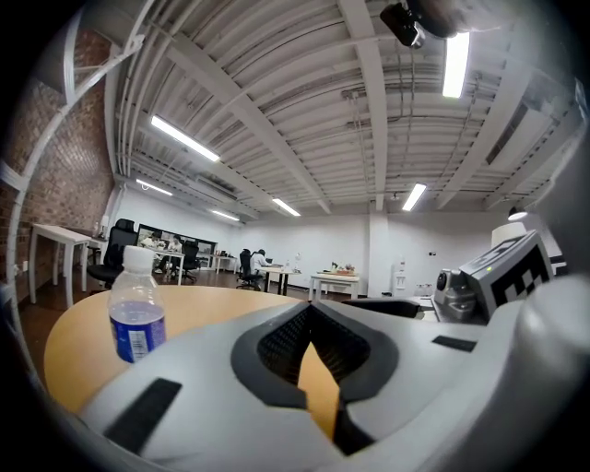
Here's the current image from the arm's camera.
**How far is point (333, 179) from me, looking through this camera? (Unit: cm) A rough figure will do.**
310

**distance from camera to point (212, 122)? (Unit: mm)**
1622

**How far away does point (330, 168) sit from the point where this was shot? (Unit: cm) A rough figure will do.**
271

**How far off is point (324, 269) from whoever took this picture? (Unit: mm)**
4116

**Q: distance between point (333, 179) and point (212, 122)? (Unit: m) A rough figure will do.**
2.65

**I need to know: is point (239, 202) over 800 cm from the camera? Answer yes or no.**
no

